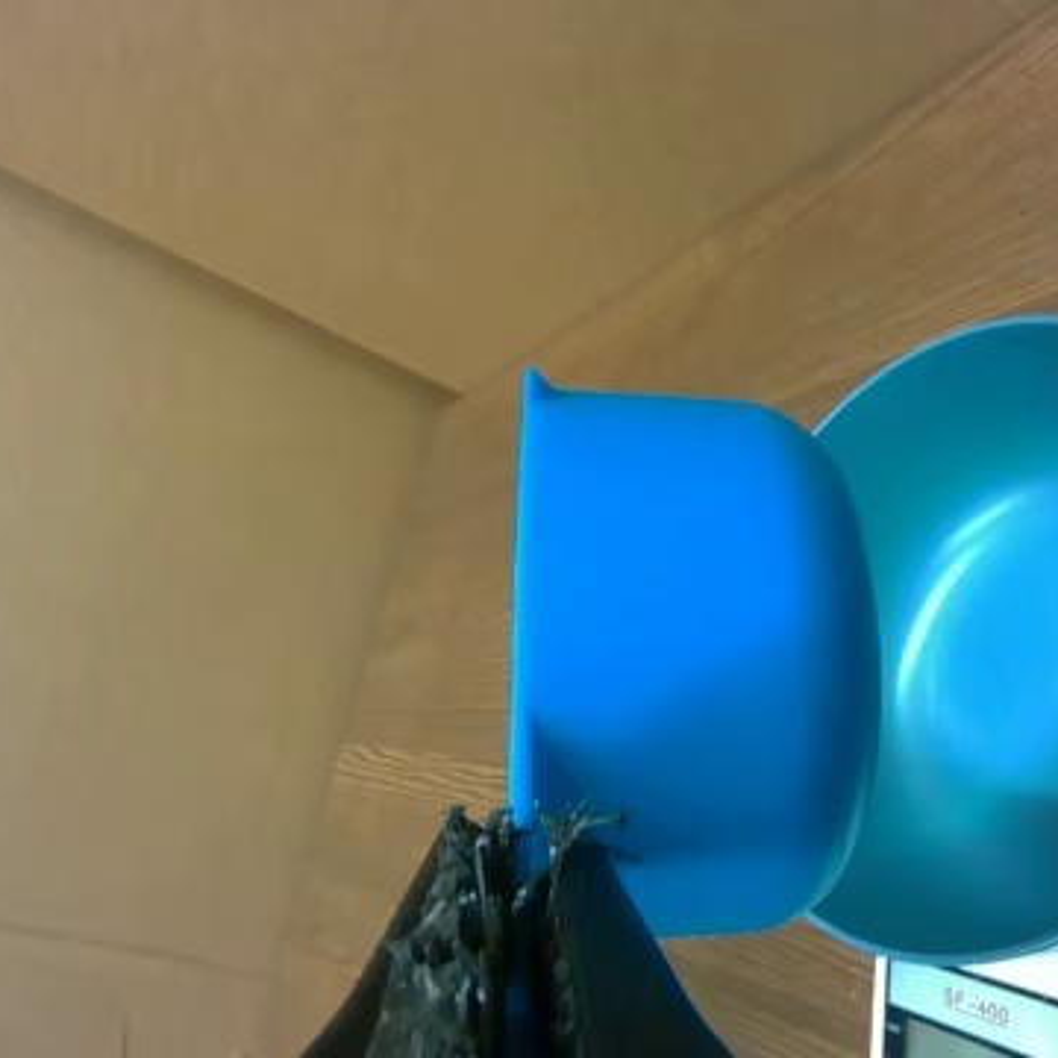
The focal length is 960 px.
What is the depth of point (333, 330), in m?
0.919
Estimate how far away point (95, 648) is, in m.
0.813
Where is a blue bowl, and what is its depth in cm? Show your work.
Position in the image: (697, 636)
Opposite edges: (516, 652), (874, 663)
Size in the image = √((874 - 516)² + (663 - 652)²) = 358 px
True size ≈ 4.2 cm
Depth = focal length · true size / size in the image = 960 · 4.2 / 358 = 11.3 cm
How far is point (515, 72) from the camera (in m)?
0.560
